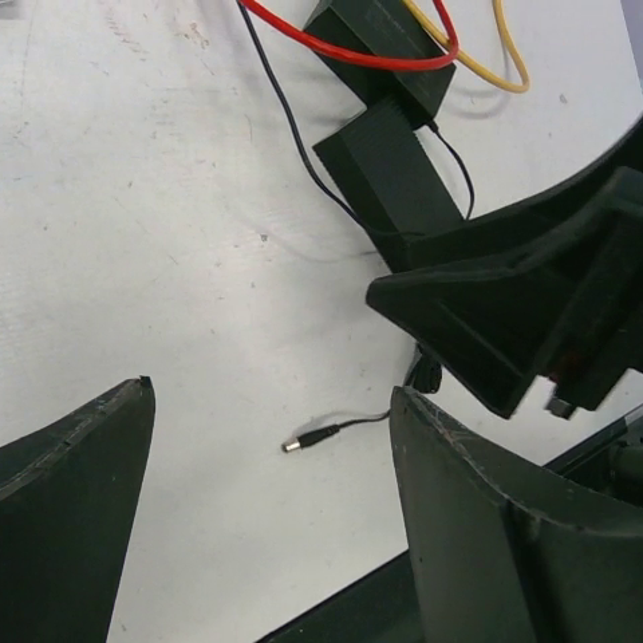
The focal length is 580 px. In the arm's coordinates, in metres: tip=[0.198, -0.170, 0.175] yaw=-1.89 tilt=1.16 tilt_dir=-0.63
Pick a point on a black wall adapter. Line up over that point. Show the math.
Black wall adapter: pixel (373, 27)
Where the gripper would land: (87, 410)
Error right in the picture ≈ 0.155 m
Error up in the picture ≈ 0.254 m
Picture right, in the arm's axes = (cos(yaw), sin(yaw)) = (cos(-1.89), sin(-1.89)) = (-0.314, -0.949)
Picture up, in the arm's axes = (-sin(yaw), cos(yaw)) = (0.949, -0.314)
Move = error right * picture right + error up * picture up = 0.155 * (-0.314, -0.949) + 0.254 * (0.949, -0.314) = (0.192, -0.227) m
Goal = tip + move = (0.198, -0.170) + (0.192, -0.227) = (0.390, -0.397) m
Distance to move = sqrt(0.192^2 + (-0.227)^2) = 0.297 m
Lined up already (within 0.02 m)? 0.297 >= 0.02, so no
